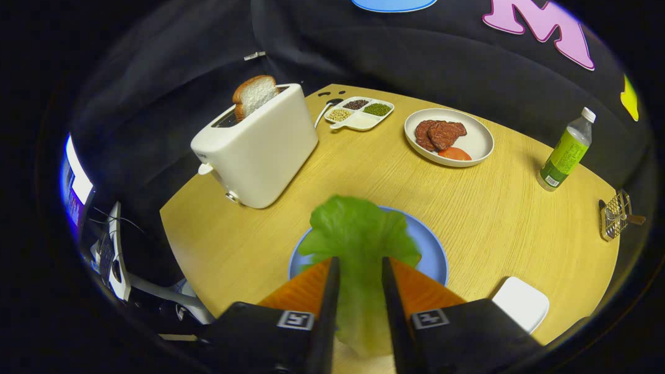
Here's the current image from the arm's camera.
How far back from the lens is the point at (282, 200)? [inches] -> 14.0 inches
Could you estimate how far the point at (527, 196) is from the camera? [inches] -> 9.7 inches
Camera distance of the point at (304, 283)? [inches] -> 4.3 inches
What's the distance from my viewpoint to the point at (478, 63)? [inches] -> 12.8 inches
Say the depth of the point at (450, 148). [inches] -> 13.7 inches
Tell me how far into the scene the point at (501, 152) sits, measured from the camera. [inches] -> 12.9 inches
